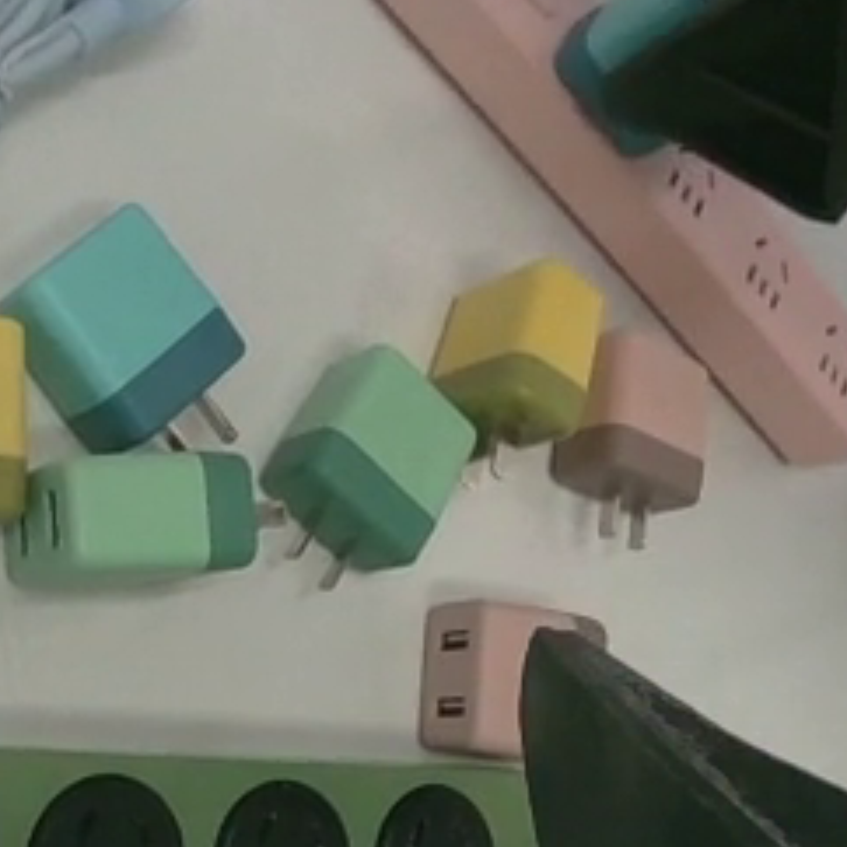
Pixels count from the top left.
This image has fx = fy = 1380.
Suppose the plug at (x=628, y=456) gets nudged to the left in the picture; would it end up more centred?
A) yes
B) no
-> A)
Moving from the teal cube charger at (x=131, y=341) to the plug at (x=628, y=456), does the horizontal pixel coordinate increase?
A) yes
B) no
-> A)
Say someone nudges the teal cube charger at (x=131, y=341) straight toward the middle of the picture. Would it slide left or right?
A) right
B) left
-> A)
